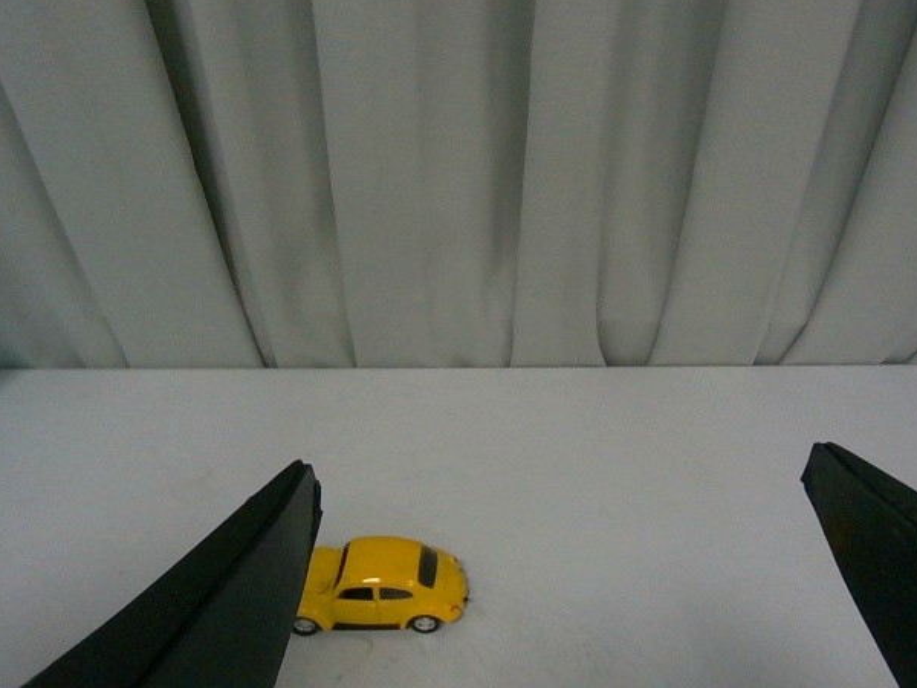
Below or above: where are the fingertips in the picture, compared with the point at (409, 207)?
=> below
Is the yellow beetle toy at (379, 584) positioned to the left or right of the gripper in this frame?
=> left
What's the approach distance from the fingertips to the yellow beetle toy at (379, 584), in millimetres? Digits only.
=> 144
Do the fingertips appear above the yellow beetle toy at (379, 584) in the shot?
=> yes
